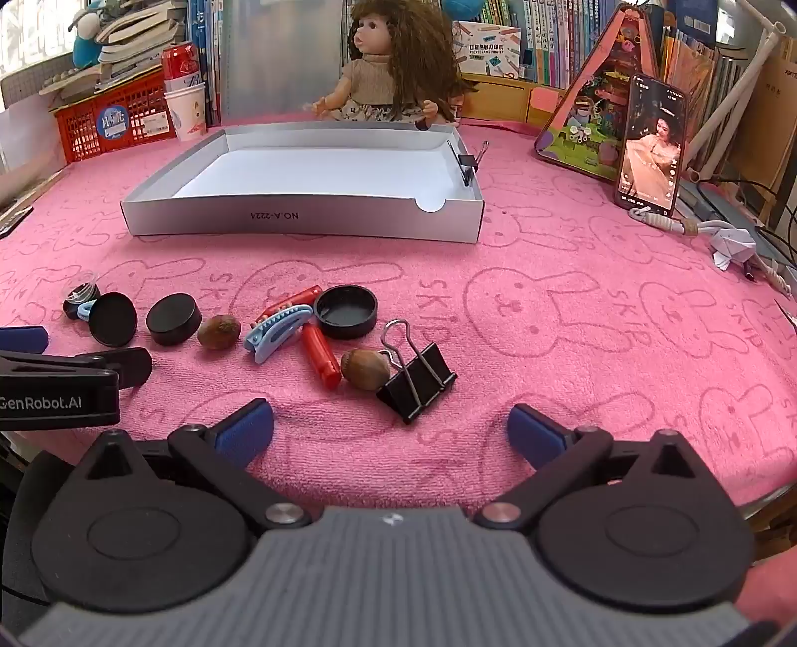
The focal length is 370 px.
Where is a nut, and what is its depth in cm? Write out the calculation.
Pixel: (365, 369)
Opposite edges: (340, 368), (391, 372)
Size in the image = √((391 - 340)² + (372 - 368)²) = 51 px
True size ≈ 2.3 cm
Depth = focal length × true size / size in the image = 370 × 2.3 / 51 = 16.7 cm
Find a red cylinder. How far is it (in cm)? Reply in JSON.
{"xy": [322, 355], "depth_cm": 17.1}
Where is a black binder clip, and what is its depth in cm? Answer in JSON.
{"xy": [416, 378], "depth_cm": 16.3}
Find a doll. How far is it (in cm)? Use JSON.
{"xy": [394, 65], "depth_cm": 44.2}
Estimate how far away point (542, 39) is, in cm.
47.0
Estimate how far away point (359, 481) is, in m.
0.137
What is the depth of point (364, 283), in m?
0.229
